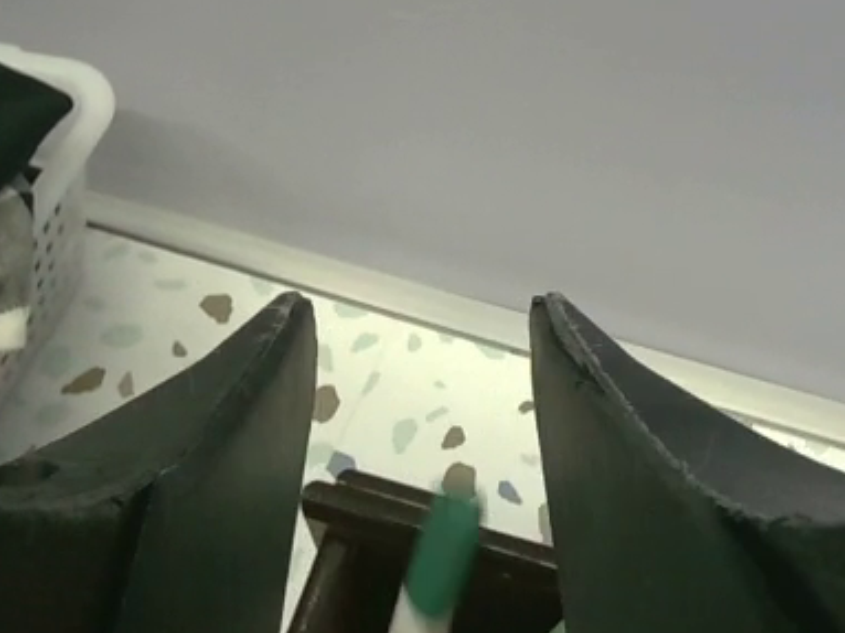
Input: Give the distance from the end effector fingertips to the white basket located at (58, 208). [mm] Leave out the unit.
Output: 242
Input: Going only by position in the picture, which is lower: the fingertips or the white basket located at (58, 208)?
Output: the fingertips
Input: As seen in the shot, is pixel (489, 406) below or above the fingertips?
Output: below
